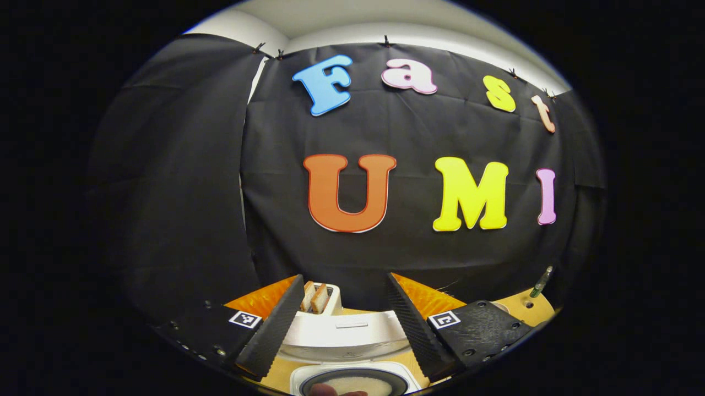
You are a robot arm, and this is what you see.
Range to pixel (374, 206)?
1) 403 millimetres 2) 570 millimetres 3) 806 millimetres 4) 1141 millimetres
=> 2) 570 millimetres
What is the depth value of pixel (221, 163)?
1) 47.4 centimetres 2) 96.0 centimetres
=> 1) 47.4 centimetres
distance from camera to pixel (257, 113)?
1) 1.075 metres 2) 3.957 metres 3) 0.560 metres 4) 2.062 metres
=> 3) 0.560 metres
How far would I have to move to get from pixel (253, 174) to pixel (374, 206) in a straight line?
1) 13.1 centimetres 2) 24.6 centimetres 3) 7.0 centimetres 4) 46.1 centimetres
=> 4) 46.1 centimetres
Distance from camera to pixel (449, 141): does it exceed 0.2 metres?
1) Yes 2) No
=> 1) Yes
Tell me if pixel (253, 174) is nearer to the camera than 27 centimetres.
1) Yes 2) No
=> 2) No
